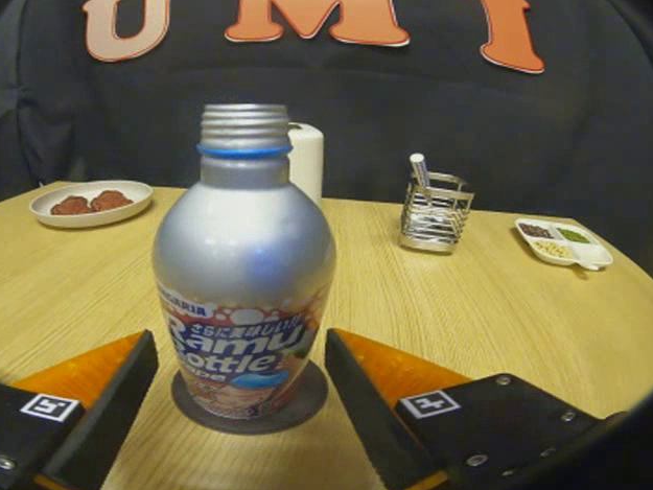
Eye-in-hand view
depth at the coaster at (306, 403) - 18.8 cm
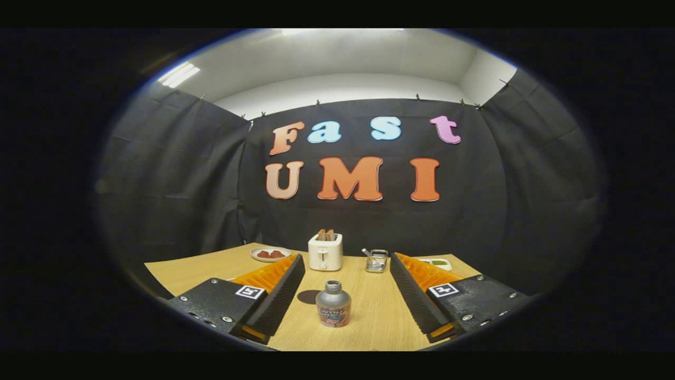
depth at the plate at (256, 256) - 73.5 cm
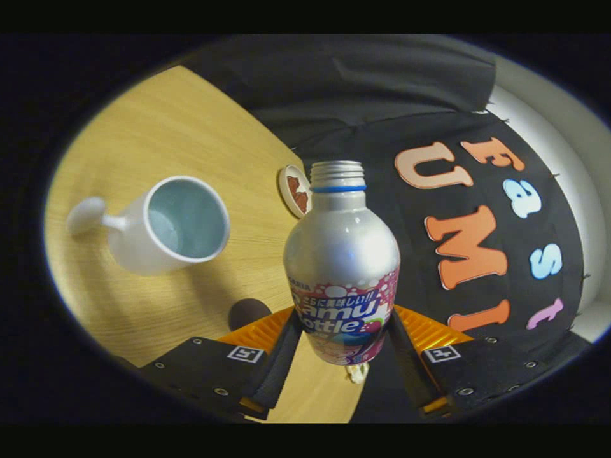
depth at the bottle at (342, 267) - 9.0 cm
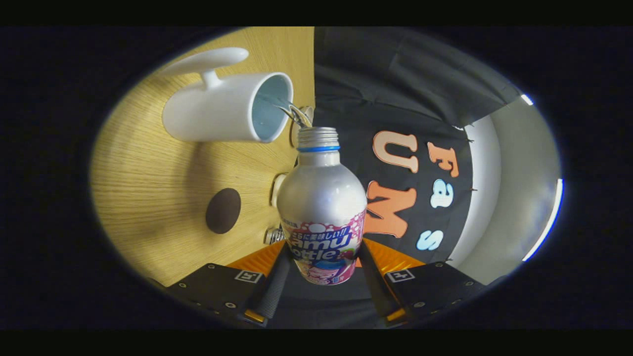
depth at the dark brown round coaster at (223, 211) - 23.7 cm
